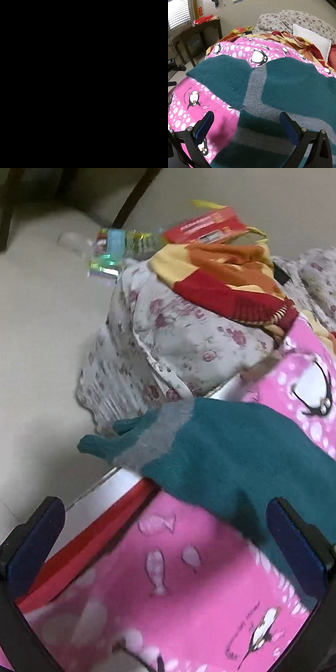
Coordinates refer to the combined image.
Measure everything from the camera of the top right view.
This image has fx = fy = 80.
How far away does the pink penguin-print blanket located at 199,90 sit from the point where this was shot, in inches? The estimated depth of the pink penguin-print blanket located at 199,90 from the camera is 7.1in.
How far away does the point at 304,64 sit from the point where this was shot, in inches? The estimated depth of the point at 304,64 from the camera is 7.1in.
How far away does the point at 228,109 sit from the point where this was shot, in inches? The estimated depth of the point at 228,109 from the camera is 6.1in.
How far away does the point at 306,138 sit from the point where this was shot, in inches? The estimated depth of the point at 306,138 from the camera is 1.9in.
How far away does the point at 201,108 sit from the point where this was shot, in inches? The estimated depth of the point at 201,108 from the camera is 6.0in.
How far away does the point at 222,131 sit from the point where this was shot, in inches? The estimated depth of the point at 222,131 from the camera is 4.9in.
